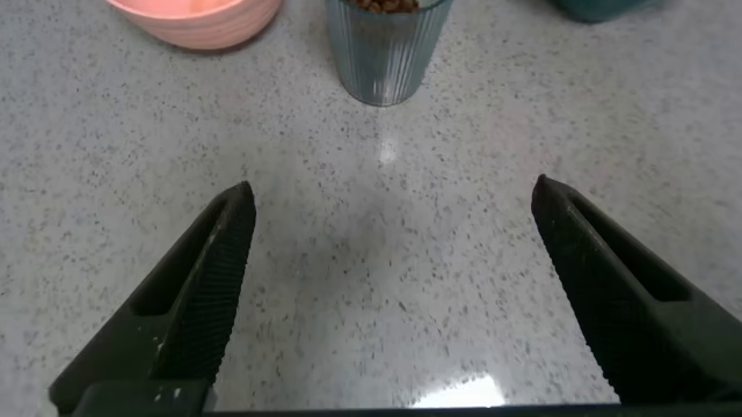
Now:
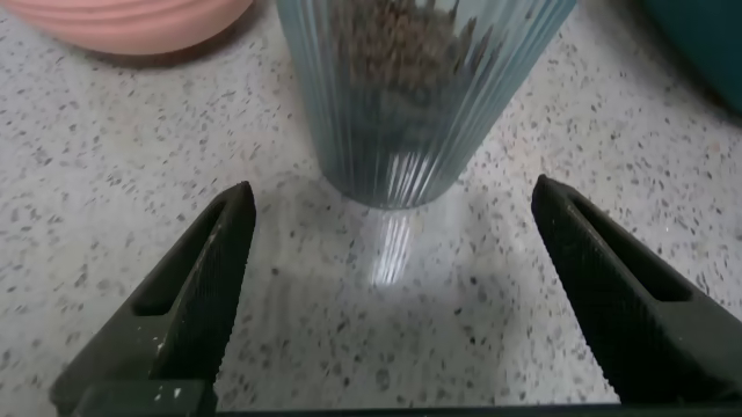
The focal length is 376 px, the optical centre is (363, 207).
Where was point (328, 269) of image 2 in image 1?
[366, 143]
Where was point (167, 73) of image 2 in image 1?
[238, 53]
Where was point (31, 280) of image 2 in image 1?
[220, 178]
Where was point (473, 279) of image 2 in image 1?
[438, 134]
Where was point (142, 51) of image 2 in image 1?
[232, 44]
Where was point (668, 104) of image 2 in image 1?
[536, 17]
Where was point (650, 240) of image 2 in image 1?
[526, 98]
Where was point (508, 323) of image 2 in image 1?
[458, 151]
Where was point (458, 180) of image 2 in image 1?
[423, 85]
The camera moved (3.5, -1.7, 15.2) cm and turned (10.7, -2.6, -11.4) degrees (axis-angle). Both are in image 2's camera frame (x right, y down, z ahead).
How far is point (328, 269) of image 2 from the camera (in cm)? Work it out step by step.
Match in image 1: (366, 143)
Lens distortion: small
Corrected for the turn = (366, 143) rotated by (-10.7, 2.6, 11.4) degrees = (388, 217)
Shift in x = 388 − 328 = 60 px
Pixels from centre = 388 − 363 = 25 px
Depth = (focal length × move right − pixels from centre × move ahead) ÷ shift = (376 × 3.5 − 25 × 15.2) ÷ 60 = (1316 − 380) ÷ 60 = 936 ÷ 60 = 15.6 cm
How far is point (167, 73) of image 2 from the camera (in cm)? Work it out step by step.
Match in image 1: (238, 53)
Lens distortion: small
Corrected for the turn = (238, 53) rotated by (-10.7, 2.6, 11.4) degrees = (287, 113)
Shift in x = 287 − 167 = 120 px
Pixels from centre = 287 − 363 = -76 px
Depth = (focal length × move right − pixels from centre × move ahead) ÷ shift = (376 × 3.5 − (-76) × 15.2) ÷ 120 = (1316 − (-1155.2)) ÷ 120 = 2471.2 ÷ 120 = 20.6 cm
